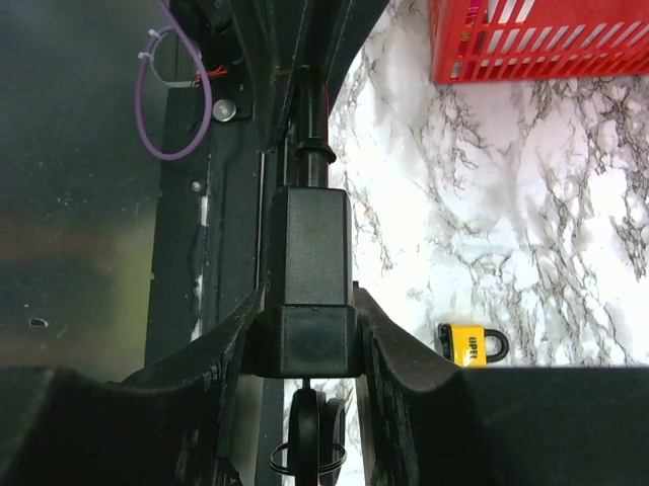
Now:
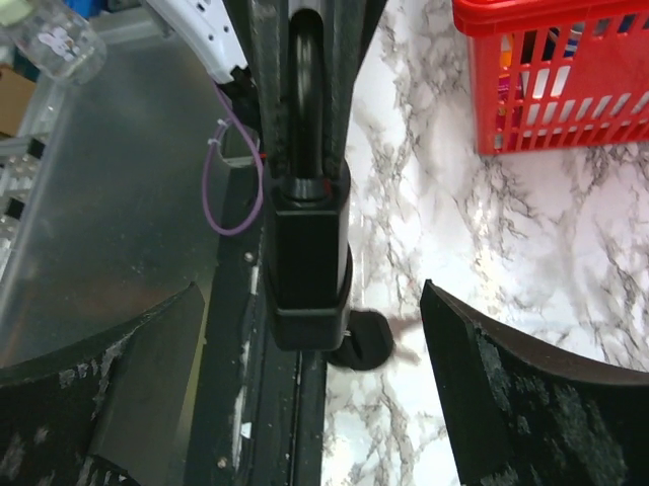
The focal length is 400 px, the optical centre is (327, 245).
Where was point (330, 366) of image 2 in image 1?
hidden
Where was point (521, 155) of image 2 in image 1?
[474, 85]
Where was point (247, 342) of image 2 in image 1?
[200, 276]
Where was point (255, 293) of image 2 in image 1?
[205, 224]
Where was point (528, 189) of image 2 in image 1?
[480, 120]
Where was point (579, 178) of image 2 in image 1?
[525, 111]
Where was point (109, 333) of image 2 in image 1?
on the gripper
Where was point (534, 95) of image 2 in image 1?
[500, 20]
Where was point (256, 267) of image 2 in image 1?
[205, 198]
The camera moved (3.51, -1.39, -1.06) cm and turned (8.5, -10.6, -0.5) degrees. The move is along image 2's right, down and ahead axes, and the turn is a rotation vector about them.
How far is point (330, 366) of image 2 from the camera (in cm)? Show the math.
Match in image 1: hidden, so can't triangulate
Depth ≈ 44.3 cm
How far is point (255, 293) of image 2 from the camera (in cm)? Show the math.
Match in image 1: (205, 224)
Lens distortion: small
Without the rotation = (205, 224) rotated by (-8.5, 10.6, 0.5) degrees = (282, 283)
Parallax in x = 282 - 255 = 27 px
Pixels from centre = 282 - 327 = -45 px
Depth = (focal length * move right - pixels from centre * move ahead) / parallax = (400 * 3.51 - (-45) * (-1.06)) / 27 = (1404 - 47.7) / 27 = 1356.3 / 27 = 50.2 cm
